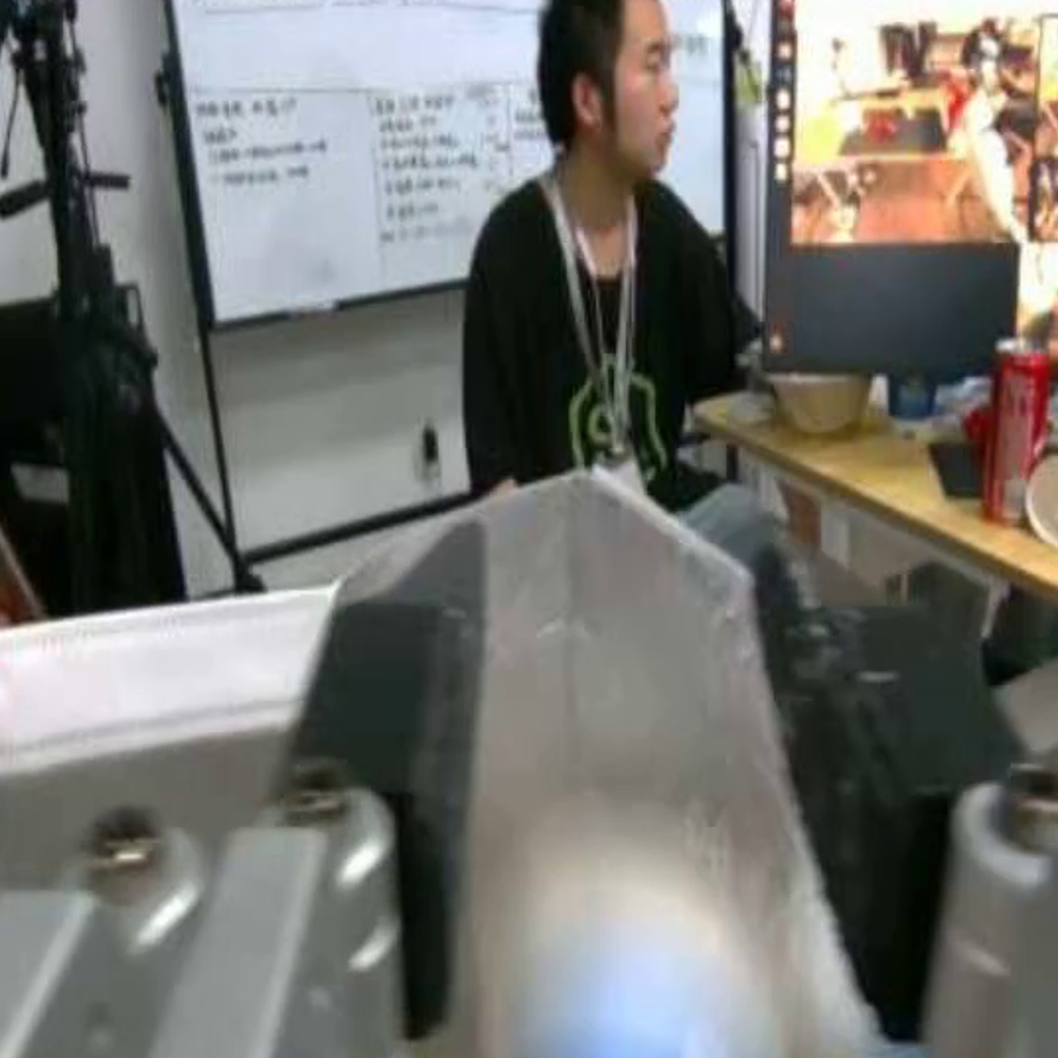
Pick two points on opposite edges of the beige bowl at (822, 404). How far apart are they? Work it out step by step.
Actual span ≈ 12.7 cm
Opposite edges: (777, 403), (864, 406)
Span in pixels = √((864 - 777)² + (406 - 403)²) = 87 px
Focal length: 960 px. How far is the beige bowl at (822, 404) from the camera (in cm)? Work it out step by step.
Distance = focal length × actual span / span in pixels = 960 × 12.7 / 87 = 140.1 cm
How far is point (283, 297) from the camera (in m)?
2.253
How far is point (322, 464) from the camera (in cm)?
260.9
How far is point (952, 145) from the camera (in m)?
1.109
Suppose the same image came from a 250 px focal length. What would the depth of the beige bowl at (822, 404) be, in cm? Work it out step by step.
Distance = focal length × actual span / span in pixels = 250 × 12.7 / 87 = 36.5 cm
